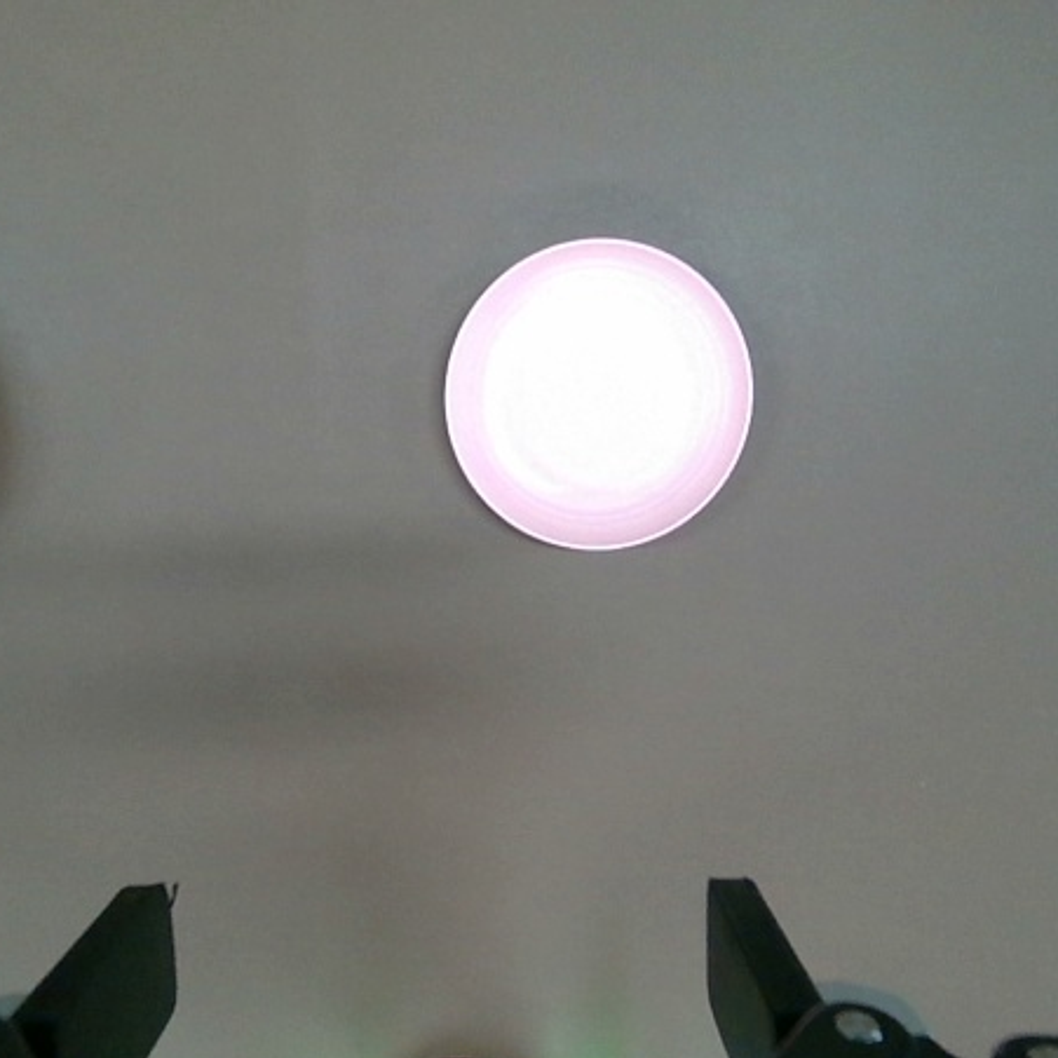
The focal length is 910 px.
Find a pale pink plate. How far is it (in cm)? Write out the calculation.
Pixel: (597, 397)
Edges: (599, 240), (599, 547)
Size in the image = 547 - 240 = 307 px
True size: about 19.6 cm
Depth = focal length * true size / size in the image = 910 * 19.6 / 307 = 58.1 cm
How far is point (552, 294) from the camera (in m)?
0.585
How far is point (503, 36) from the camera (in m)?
0.563
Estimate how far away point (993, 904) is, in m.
0.674
